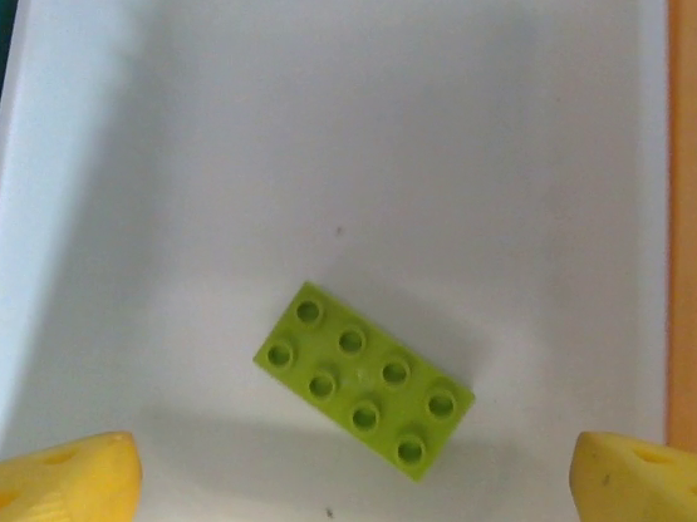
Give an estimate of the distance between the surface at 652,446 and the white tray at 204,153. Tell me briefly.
Straight-line distance, the surface at 652,446 to the white tray at 204,153: 16.7 cm.
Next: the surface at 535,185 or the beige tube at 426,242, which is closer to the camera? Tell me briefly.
The camera can't see the beige tube from here.
